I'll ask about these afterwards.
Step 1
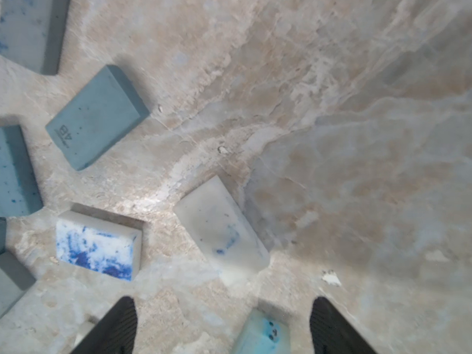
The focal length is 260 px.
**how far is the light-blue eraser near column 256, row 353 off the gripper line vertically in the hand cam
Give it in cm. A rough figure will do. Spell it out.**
Down by four centimetres.

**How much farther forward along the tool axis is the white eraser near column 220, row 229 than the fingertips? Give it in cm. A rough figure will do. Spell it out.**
Three centimetres.

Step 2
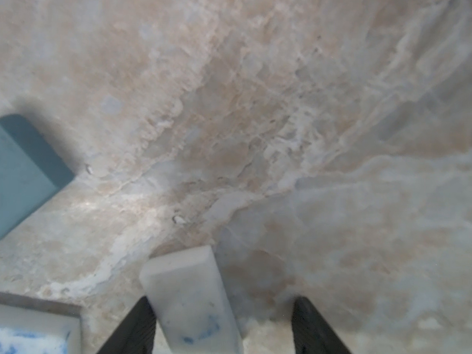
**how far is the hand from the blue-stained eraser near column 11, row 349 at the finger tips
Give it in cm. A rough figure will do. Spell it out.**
Eight centimetres.

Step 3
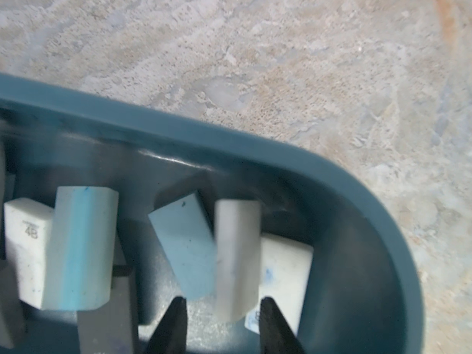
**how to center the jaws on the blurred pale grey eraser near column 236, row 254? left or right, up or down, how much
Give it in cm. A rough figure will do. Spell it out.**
Right by zero centimetres and up by one centimetre.

